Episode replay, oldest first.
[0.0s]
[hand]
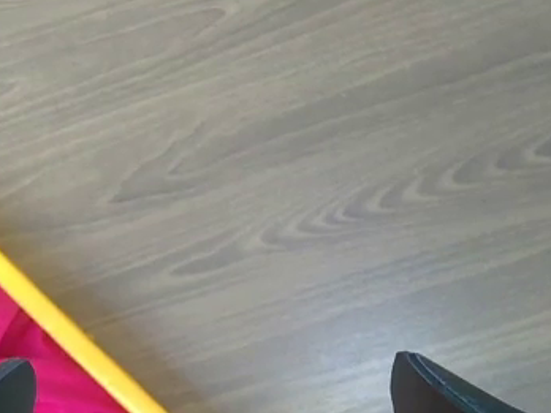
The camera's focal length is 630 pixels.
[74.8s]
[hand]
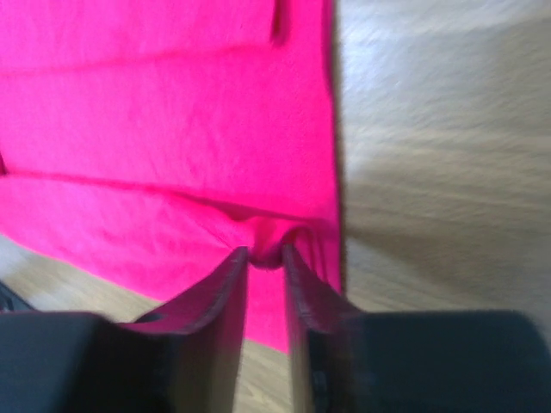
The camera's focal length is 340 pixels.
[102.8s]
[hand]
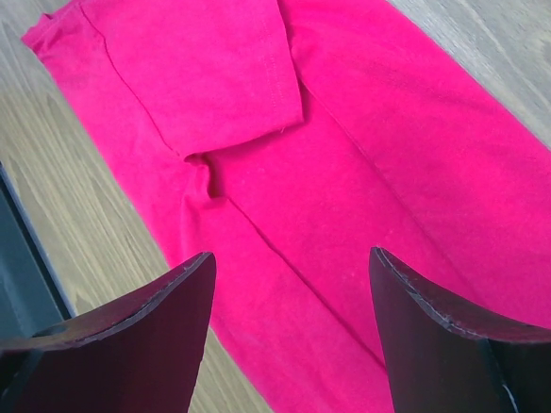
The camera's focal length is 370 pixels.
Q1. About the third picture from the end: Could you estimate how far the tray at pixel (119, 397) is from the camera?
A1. 30.1 cm

